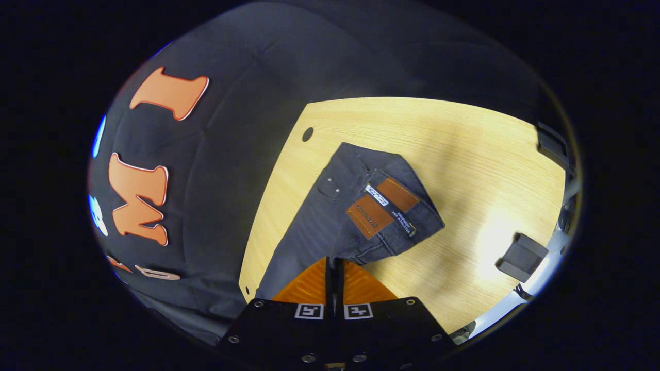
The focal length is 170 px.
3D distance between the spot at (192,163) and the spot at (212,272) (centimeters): 64.7
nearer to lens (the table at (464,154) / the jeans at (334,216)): table
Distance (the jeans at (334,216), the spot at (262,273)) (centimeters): 46.5
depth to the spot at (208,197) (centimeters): 49.8
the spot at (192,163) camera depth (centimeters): 40.1
